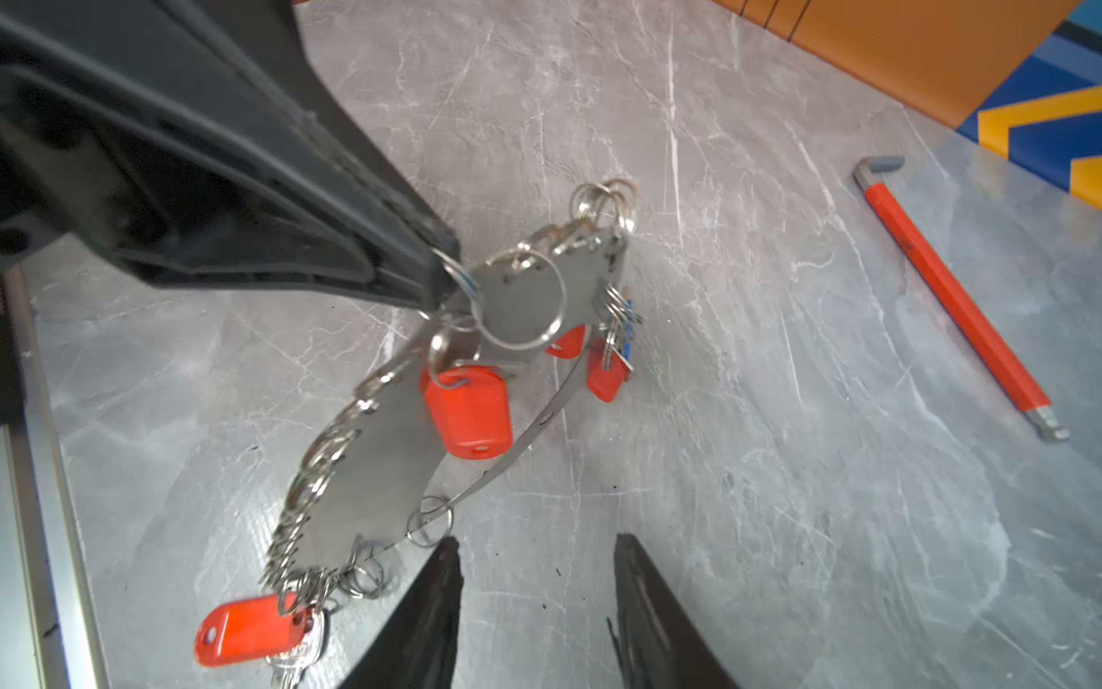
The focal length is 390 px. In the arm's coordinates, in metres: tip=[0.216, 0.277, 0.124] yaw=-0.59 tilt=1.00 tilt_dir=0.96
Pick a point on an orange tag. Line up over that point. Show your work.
Orange tag: pixel (243, 633)
Going straight down, the gripper lands at: (527, 565)
Offset right in the picture ≈ -0.126 m
Offset up in the picture ≈ -0.024 m
Picture right, in the arm's axes = (cos(yaw), sin(yaw)) = (cos(-0.59), sin(-0.59)) = (0.831, -0.556)
Picture up, in the arm's axes = (-sin(yaw), cos(yaw)) = (0.556, 0.831)
Move = offset right × picture right + offset up × picture up = -0.126 × (0.831, -0.556) + (-0.024) × (0.556, 0.831) = (-0.118, 0.050) m
New position = tip + move = (0.216, 0.277) + (-0.118, 0.050) = (0.098, 0.327) m
Distance to move = √((-0.118)² + 0.050²) = 0.128 m
Lined up before the move (within 0.02 m)? 0.128 ≥ 0.02, so no
